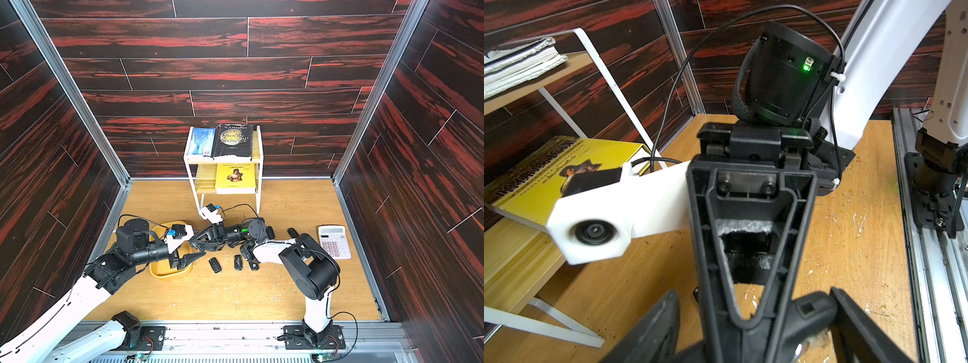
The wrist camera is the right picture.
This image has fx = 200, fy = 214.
Distance from camera: which is greater, point (831, 221) or the car key at pixel (808, 309)?
Answer: It's point (831, 221).
does the camera sit more than 150 mm from point (637, 205)
Answer: No
From the camera, how far is point (954, 138)? Use millimetres.
Answer: It's 265 mm away.
What's the distance to point (933, 130) from the camera position? Use millimetres.
Answer: 294 mm from the camera.
Which is the more distant of point (824, 133) and point (573, 65)?
Answer: Point (573, 65) is more distant.
